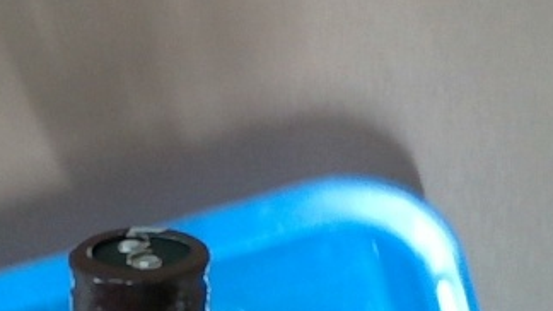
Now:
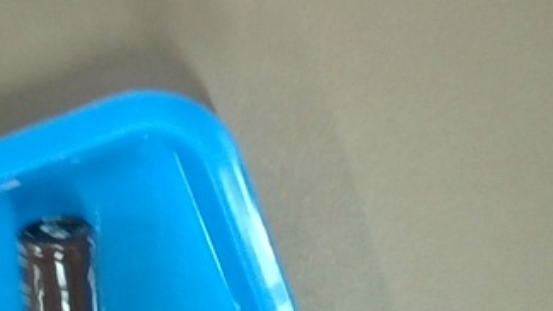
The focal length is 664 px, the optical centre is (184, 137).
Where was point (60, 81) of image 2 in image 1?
[229, 143]
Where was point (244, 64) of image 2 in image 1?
[457, 130]
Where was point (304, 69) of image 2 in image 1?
[534, 138]
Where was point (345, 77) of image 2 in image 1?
out of view
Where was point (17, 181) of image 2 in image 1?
hidden
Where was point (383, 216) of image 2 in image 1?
out of view
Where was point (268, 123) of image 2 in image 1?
[480, 201]
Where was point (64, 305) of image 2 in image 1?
out of view
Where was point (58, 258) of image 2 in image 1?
out of view
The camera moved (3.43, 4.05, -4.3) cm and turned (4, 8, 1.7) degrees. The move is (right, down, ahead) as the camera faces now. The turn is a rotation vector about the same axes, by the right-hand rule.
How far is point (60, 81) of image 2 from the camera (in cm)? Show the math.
Same point in image 1: (229, 143)
Lens distortion: small
Corrected for the turn = (229, 143) rotated by (-4, -8, -1.7) degrees = (137, 190)
Parallax in y = 190 - 81 = 109 px
Pixels from centre = 190 - 137 = 53 px
Depth = (focal length · move down - pixels from centre · move ahead) / parallax = (664 · 4.05 - 53 · (-4.3)) / 109 = (2689.2 - (-227.9)) / 109 = 2917.1 / 109 = 26.8 cm
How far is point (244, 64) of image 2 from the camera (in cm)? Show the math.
Same point in image 1: (457, 130)
Lens distortion: small
Corrected for the turn = (457, 130) rotated by (-4, -8, -1.7) degrees = (354, 169)
Parallax in x = 354 - 244 = 110 px
Pixels from centre = 354 - 184 = 170 px
Depth = (focal length · move right - pixels from centre · move ahead) / parallax = (664 · 3.43 - 170 · (-4.3)) / 110 = (2277.52 - (-731)) / 110 = 3008.52 / 110 = 27.4 cm
